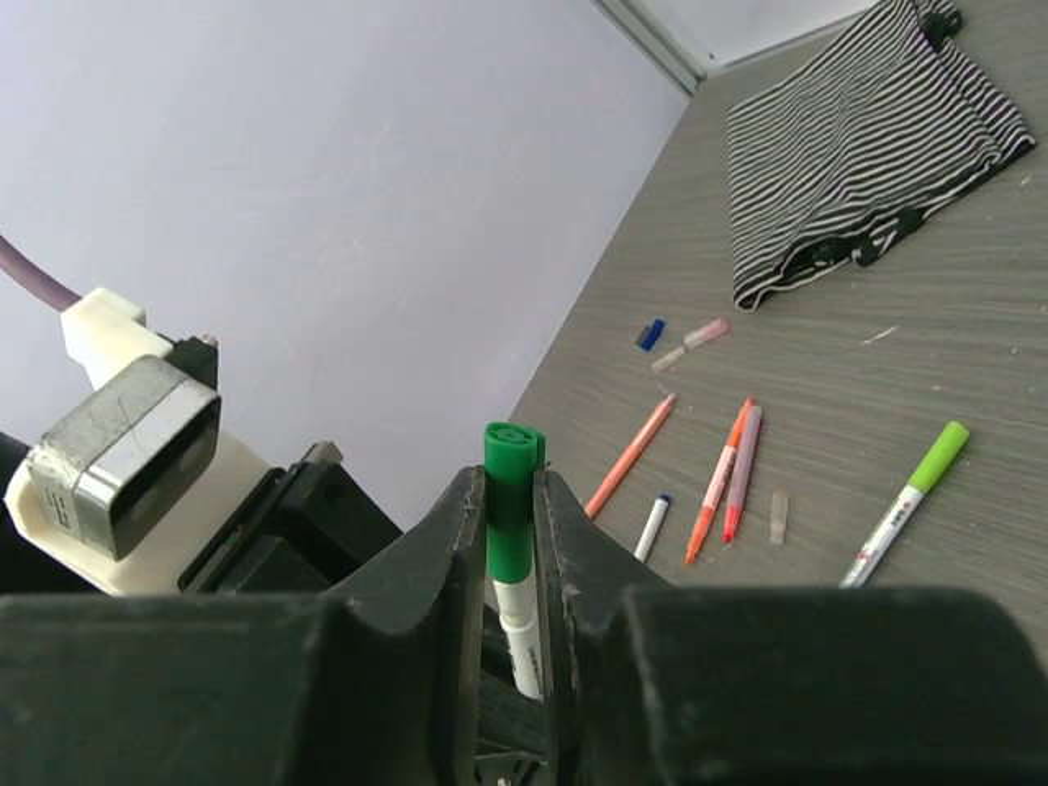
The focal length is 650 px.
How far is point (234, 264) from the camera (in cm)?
70.2
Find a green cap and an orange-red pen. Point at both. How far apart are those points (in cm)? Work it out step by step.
Green cap: at (955, 434), depth ≈ 34.5 cm
Orange-red pen: at (722, 474), depth ≈ 47.2 cm
Offset in the image plane ≈ 9.3 cm
Depth offset = 47.2 − 34.5 = 12.7 cm
Straight-line distance = √(offset in the image plane² + depth offset²) = √(9.3² + 12.7²) = 15.7 cm
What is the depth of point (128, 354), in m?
0.178
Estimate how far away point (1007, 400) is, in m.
0.344
